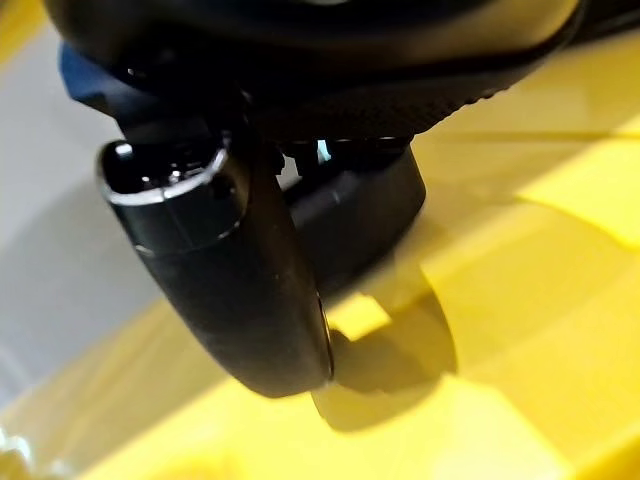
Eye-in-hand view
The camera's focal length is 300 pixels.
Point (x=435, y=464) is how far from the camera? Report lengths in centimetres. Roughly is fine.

Point (x=435, y=464) sits about 9 cm away.

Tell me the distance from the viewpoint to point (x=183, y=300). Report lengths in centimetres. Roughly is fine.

Point (x=183, y=300) sits about 6 cm away.

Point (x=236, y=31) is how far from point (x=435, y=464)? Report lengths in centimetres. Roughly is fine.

Best guess: 12 cm.

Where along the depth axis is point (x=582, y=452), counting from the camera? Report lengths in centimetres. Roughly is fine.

It's 8 cm away.

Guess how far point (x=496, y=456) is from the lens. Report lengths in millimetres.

89 mm.

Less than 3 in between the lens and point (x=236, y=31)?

yes

